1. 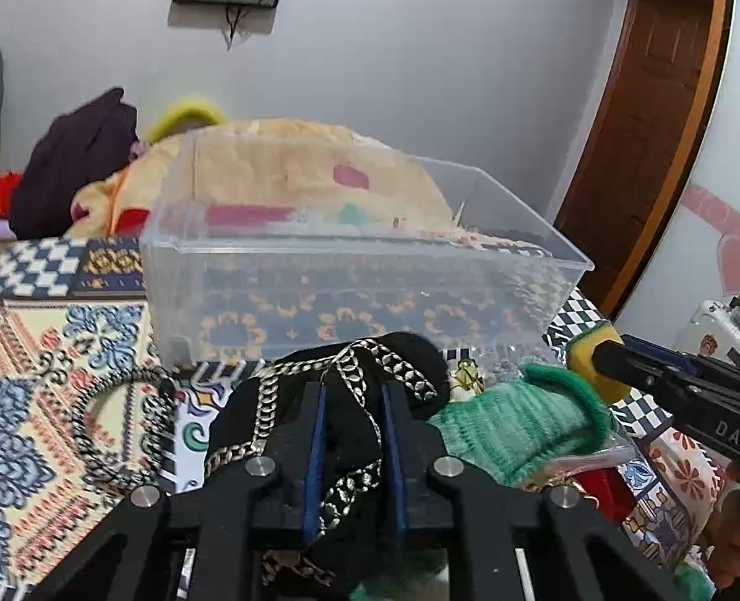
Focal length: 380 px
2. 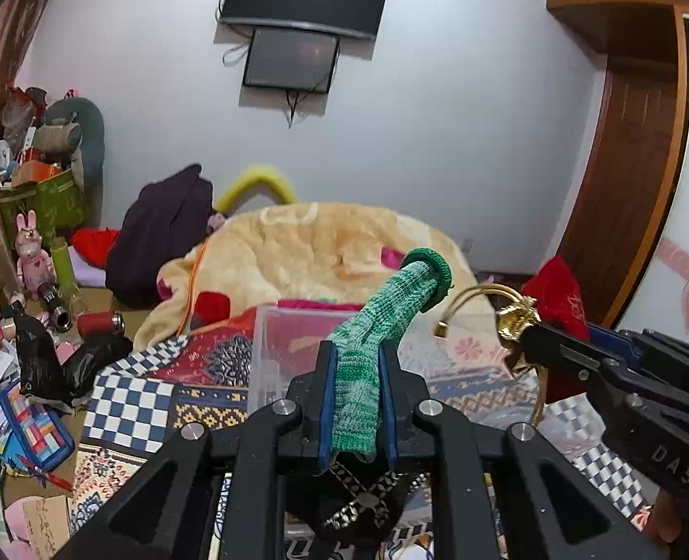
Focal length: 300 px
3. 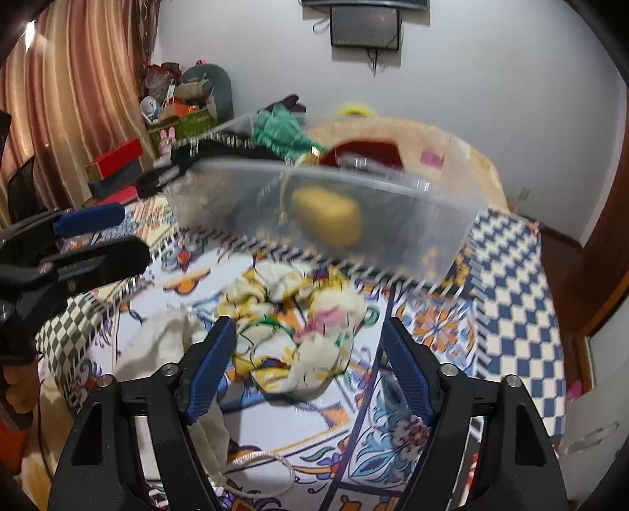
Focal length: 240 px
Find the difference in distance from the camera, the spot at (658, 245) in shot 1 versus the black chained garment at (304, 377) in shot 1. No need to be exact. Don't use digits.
ninety-eight centimetres
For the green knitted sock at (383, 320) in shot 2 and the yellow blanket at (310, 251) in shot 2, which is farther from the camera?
the yellow blanket
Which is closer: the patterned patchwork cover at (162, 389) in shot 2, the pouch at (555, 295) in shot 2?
the pouch
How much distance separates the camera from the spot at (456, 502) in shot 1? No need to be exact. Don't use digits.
seven centimetres
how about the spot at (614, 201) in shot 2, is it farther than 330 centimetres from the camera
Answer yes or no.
no
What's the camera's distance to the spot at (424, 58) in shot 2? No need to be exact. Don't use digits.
one hundred eighteen centimetres
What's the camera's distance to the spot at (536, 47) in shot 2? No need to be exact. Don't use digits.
one hundred sixteen centimetres
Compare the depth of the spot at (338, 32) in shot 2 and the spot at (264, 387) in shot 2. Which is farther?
the spot at (338, 32) in shot 2
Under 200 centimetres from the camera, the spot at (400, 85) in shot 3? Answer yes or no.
yes
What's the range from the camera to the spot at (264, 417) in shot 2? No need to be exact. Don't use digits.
eight centimetres
